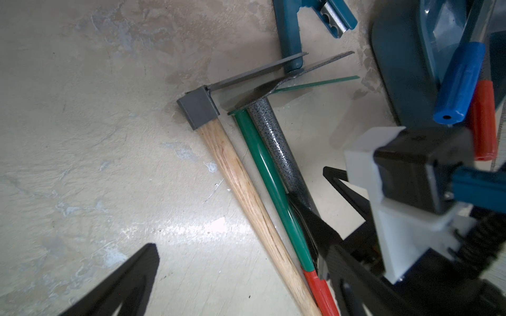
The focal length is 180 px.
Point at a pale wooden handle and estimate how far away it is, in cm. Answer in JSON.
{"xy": [217, 141], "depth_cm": 17.6}
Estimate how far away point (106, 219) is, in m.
0.171
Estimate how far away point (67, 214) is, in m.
0.160
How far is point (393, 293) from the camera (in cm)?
6.4
